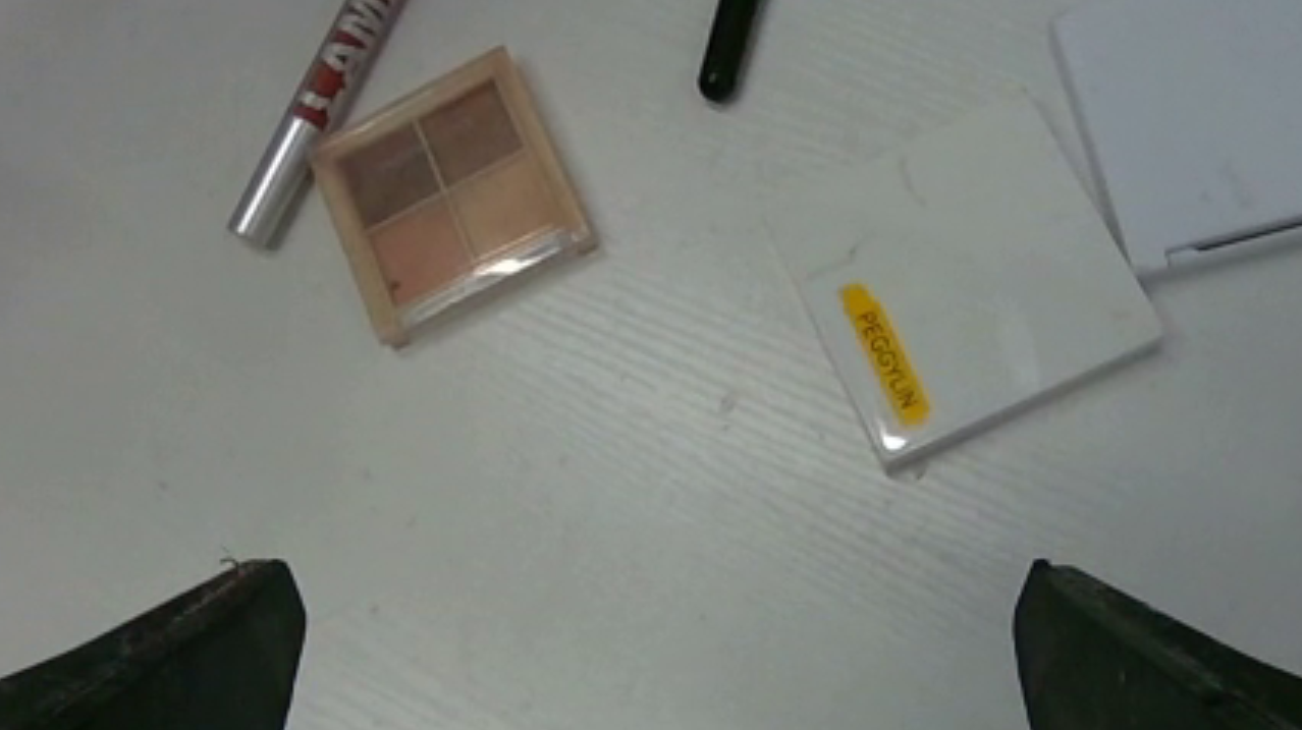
- If the screen darkens row by row starting at the bottom, which of the square palette or the silver tube goes dark first?
(1) the square palette (2) the silver tube
- (1)
- With pixel rows counted downward from the top edge, which has the larger row number, the silver tube or the square palette?
(1) the square palette (2) the silver tube
- (1)
